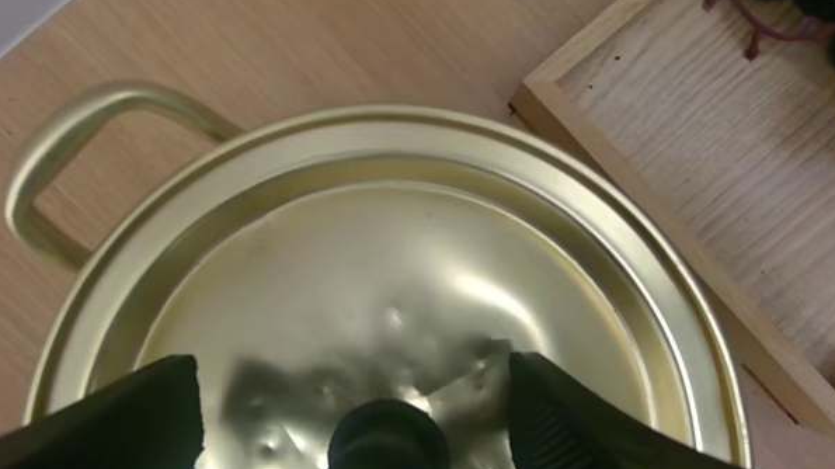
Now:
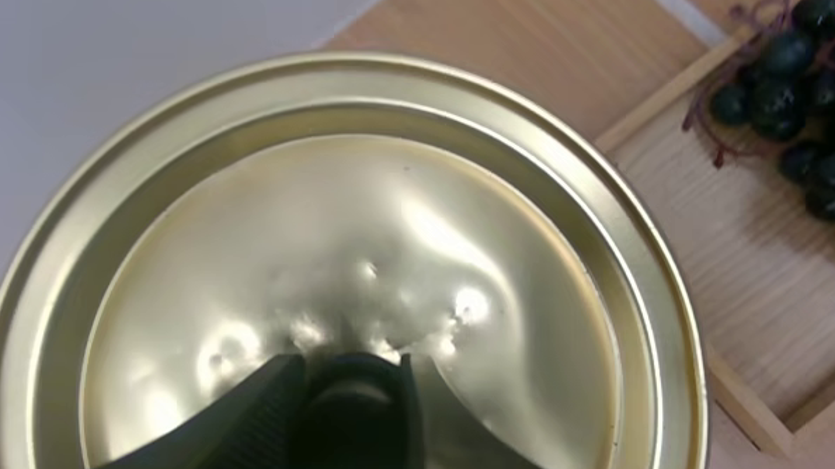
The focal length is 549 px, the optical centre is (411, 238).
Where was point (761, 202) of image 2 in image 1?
[805, 104]
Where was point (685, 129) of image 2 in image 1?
[708, 7]
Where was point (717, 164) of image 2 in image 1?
[750, 55]
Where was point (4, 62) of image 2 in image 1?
out of view
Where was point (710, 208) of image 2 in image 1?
[741, 114]
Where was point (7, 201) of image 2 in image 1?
out of view
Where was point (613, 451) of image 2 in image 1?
out of view
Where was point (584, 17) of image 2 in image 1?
out of view
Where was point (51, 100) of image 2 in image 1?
out of view
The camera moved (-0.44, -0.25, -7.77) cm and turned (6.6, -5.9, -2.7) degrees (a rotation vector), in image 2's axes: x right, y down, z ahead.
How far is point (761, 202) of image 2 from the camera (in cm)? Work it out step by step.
Same point in image 1: (805, 104)
Lens distortion: small
Without the rotation = (805, 104) rotated by (-6.6, 5.9, 2.7) degrees = (893, 182)
Shift in x = 893 - 761 = 132 px
Pixels from centre = 893 - 411 = 482 px
Depth = (focal length * move right - pixels from centre * move ahead) / shift = (549 * (-0.44) - 482 * (-7.77)) / 132 = (-241.56 - (-3745.14)) / 132 = 3503.58 / 132 = 26.5 cm
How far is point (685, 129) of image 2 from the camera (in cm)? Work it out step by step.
Same point in image 1: (708, 7)
Lens distortion: small
Without the rotation = (708, 7) rotated by (-6.6, 5.9, 2.7) degrees = (781, 82)
Shift in x = 781 - 685 = 96 px
Pixels from centre = 781 - 411 = 370 px
Depth = (focal length * move right - pixels from centre * move ahead) / shift = (549 * (-0.44) - 370 * (-7.77)) / 96 = (-241.56 - (-2874.9)) / 96 = 2633.34 / 96 = 27.4 cm
